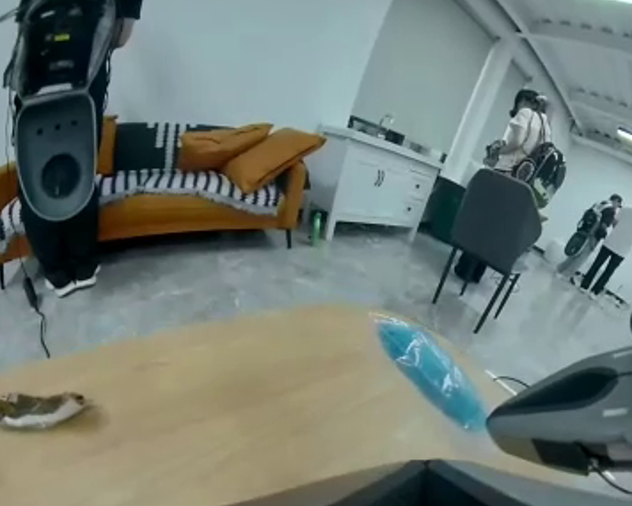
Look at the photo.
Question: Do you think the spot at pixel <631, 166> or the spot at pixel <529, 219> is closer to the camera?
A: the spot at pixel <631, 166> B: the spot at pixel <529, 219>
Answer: B

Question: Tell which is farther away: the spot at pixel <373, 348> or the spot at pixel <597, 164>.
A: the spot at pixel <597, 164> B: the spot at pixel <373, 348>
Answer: A

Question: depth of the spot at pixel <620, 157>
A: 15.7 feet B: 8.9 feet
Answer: B

